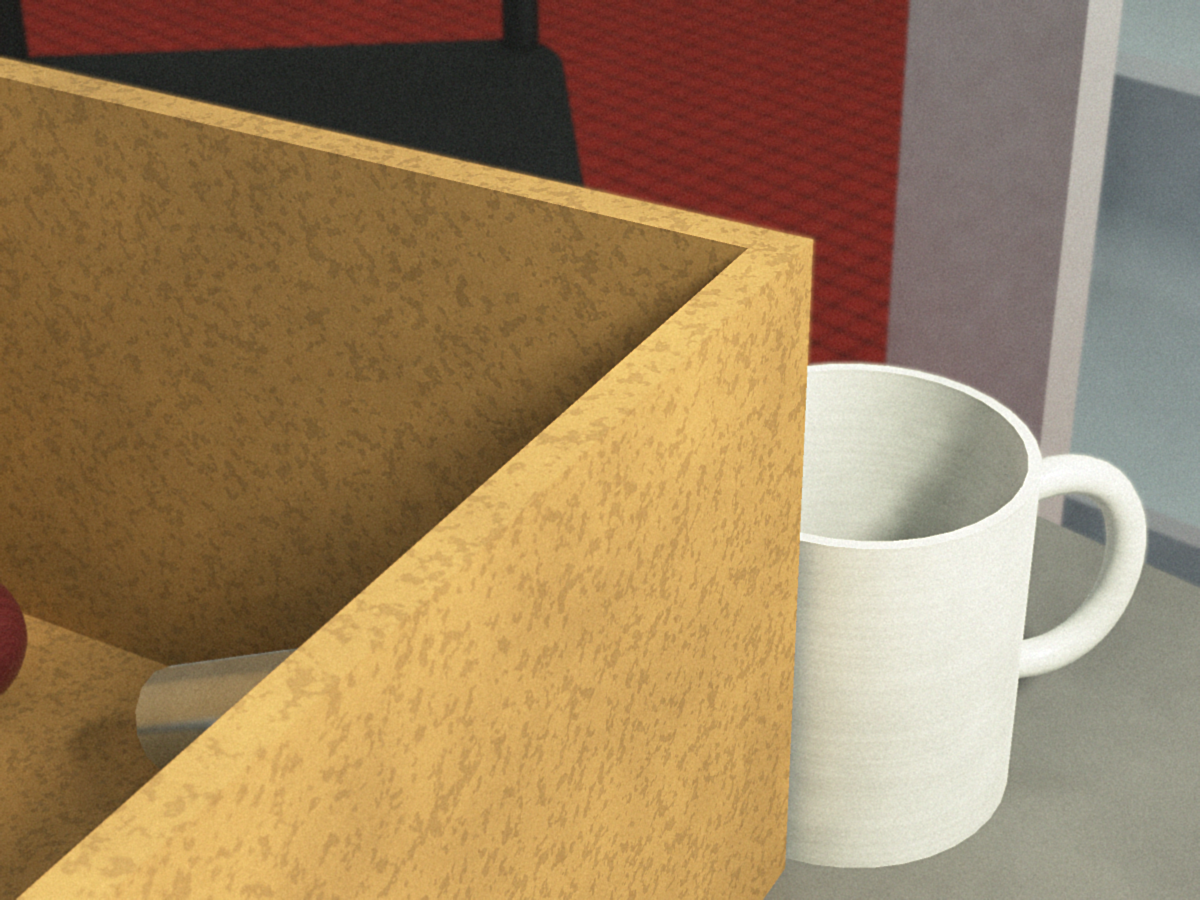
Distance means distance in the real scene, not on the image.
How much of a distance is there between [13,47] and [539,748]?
133.8cm

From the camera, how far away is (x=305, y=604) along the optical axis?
56.3cm

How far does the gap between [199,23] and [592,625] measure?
2.74 m

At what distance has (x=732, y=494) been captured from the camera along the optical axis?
0.44 metres

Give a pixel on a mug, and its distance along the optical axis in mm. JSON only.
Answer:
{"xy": [924, 608], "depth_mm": 498}

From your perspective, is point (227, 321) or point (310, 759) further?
point (227, 321)

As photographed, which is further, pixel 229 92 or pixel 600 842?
pixel 229 92

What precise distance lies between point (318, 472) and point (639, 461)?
0.16m

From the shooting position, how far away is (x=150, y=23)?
3015mm

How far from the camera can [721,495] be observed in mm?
438

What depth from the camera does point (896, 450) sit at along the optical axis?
567 mm

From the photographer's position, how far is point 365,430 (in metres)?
0.52

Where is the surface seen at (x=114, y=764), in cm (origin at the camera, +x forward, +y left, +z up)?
(56.7, 12.6, -8.1)

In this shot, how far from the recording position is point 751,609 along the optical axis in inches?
18.48

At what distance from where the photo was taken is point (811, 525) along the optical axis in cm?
58.2

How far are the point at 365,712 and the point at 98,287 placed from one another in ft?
0.81

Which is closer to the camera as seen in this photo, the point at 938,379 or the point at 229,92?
the point at 938,379

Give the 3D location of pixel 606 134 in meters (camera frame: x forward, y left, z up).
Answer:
(2.669, -0.008, 0.385)
